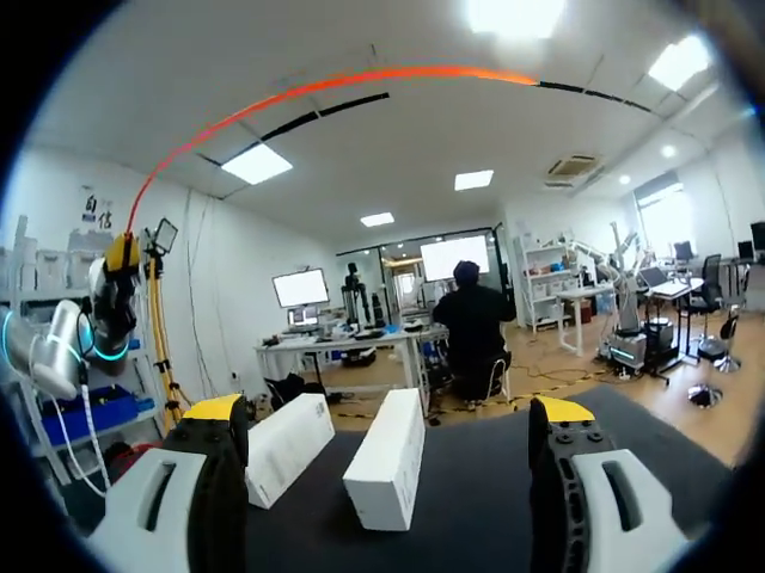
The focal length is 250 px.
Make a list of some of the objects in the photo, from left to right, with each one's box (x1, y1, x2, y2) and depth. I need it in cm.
white rectangular box: [245, 394, 335, 509], 34.7 cm
white desk: [255, 327, 448, 408], 203.9 cm
computer monitor: [273, 269, 329, 308], 258.8 cm
computer monitor: [288, 306, 318, 327], 266.2 cm
white rectangular box: [343, 389, 426, 531], 22.2 cm
computer monitor: [421, 235, 490, 282], 229.1 cm
white desk: [556, 283, 613, 357], 221.9 cm

